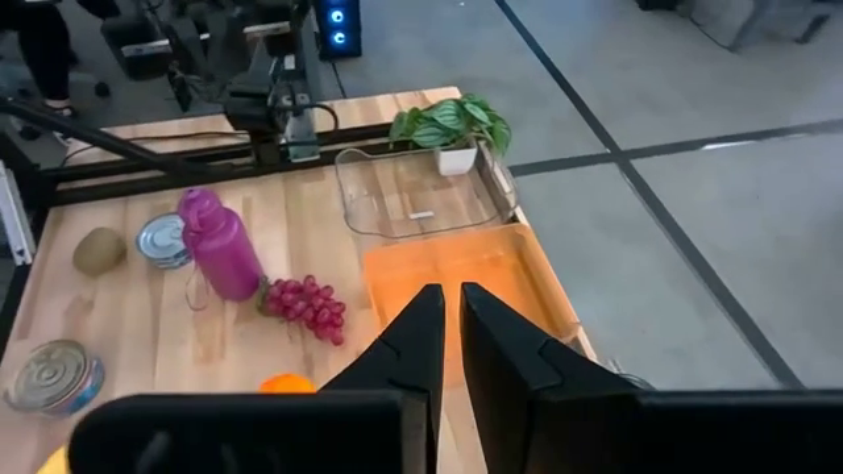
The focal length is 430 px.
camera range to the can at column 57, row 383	49.9 cm
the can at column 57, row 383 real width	8.6 cm
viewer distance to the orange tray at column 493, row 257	67.9 cm
